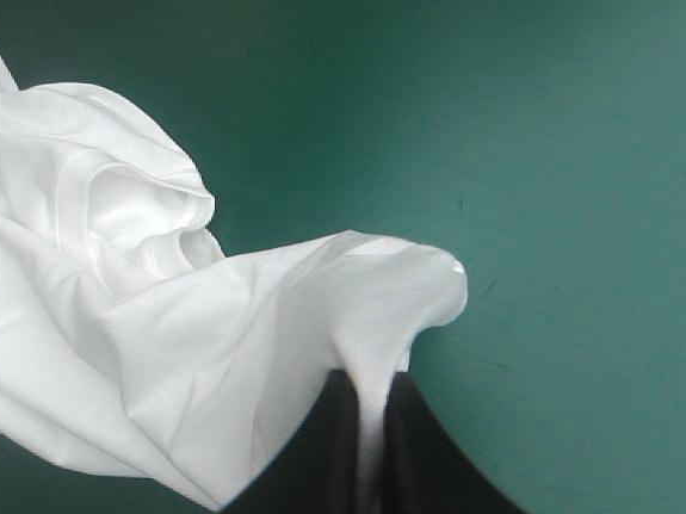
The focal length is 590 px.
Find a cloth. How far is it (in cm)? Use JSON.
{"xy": [144, 354], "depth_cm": 26.8}
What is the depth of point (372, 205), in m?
0.36
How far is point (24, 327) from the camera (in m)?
0.29
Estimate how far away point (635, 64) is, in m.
0.37
